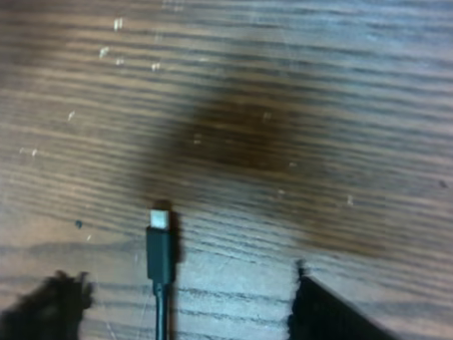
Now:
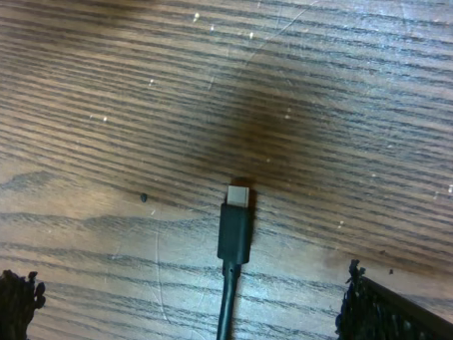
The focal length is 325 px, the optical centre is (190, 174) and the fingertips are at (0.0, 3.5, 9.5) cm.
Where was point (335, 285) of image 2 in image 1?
[260, 296]
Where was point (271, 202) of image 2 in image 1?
[193, 222]
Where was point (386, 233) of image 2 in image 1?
[299, 246]
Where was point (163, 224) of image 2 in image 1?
[99, 248]
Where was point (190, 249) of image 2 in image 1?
[127, 270]
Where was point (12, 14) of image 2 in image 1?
out of view
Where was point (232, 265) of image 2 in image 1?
[161, 285]
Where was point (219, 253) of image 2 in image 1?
[148, 274]
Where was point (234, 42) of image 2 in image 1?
[141, 74]
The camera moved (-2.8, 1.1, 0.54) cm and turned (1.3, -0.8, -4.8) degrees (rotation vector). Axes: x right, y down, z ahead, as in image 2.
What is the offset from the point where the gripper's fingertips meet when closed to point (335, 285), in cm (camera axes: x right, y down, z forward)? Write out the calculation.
Match in image 1: (260, 296)
Lens distortion: small
With the camera's turn undone = (260, 296) rotated by (-1.3, 0.8, 4.8) degrees = (255, 311)
Parallax in x = 255 - 335 = -80 px
Pixels from centre = 255 - 190 = 65 px
Depth = (focal length * move right - pixels from centre * move ahead) / parallax = (325 * (-2.8) - 65 * 0.54) / (-80) = (-910 - 35.1) / (-80) = -945.1 / (-80) = 11.8 cm
Right of the camera = (x - centre x) * depth / focal length = (335 - 190) * 11.8 / 325 = 5.3 cm
Down from the camera = (y - centre y) * depth / focal length = (285 - 174) * 11.8 / 325 = 4.0 cm
From the fingertips = (right, down, depth) - fingertips = (5.3, 4.0, 11.8) - (0.0, 3.5, 9.5) = (5.3, 0.5, 2.3) cm
Between the fingers? no
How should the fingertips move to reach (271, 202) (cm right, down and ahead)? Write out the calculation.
Match in image 1: (193, 222)
Lens distortion: small
With the camera's turn undone = (193, 222) rotated by (-1.3, 0.8, 4.8) degrees = (193, 230)
Parallax in x = 193 - 271 = -78 px
Pixels from centre = 193 - 190 = 3 px
Depth = (focal length * move right - pixels from centre * move ahead) / parallax = (325 * (-2.8) - 3 * 0.54) / (-78) = (-910 - 1.62) / (-78) = -911.62 / (-78) = 11.7 cm
Right of the camera = (x - centre x) * depth / focal length = (271 - 190) * 11.7 / 325 = 2.9 cm
Down from the camera = (y - centre y) * depth / focal length = (202 - 174) * 11.7 / 325 = 1.0 cm
From the fingertips = (right, down, depth) - fingertips = (2.9, 1.0, 11.7) - (0.0, 3.5, 9.5) = (2.9, -2.5, 2.2) cm
Between the fingers? no
